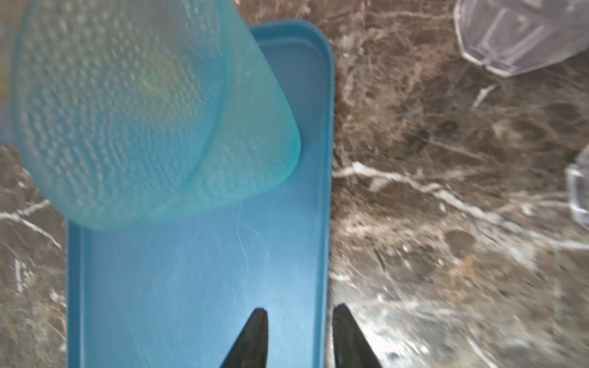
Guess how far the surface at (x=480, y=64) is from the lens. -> Approx. 13.5 cm
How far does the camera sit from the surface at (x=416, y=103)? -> Approx. 14.7 cm
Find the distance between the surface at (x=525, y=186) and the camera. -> Approx. 12.8 cm
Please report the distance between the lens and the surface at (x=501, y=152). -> Approx. 13.2 cm
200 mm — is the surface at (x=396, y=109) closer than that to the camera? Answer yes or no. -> Yes
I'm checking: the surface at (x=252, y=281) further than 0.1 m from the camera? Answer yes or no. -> Yes
